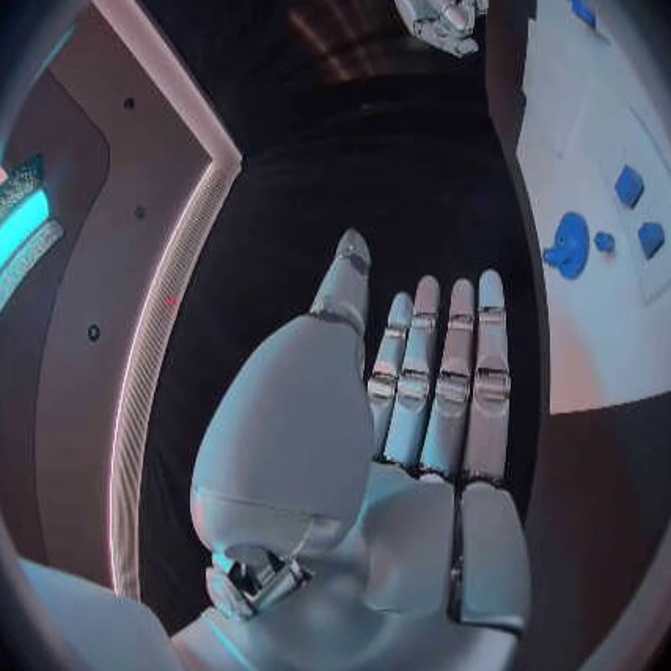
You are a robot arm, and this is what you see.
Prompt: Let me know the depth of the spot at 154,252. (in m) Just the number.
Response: 1.10

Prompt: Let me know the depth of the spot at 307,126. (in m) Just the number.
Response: 1.21

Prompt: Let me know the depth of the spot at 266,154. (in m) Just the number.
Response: 1.39

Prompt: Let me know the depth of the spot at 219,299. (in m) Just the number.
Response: 1.02

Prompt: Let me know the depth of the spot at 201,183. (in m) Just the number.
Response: 1.28

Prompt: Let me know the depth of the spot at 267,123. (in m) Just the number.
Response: 1.25

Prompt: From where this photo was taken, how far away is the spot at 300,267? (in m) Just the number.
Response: 0.85

